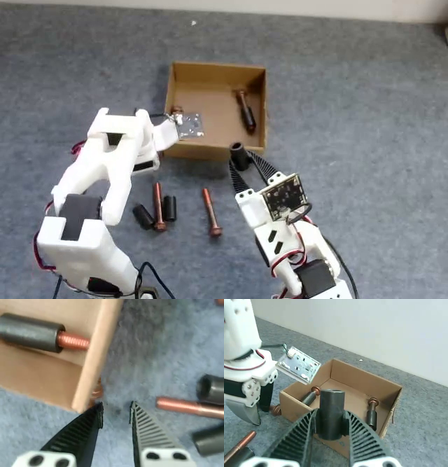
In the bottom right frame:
For a two-finger grasp, how wide is the circuit board at <298, 364> in centimetres? Digits only.
4.0
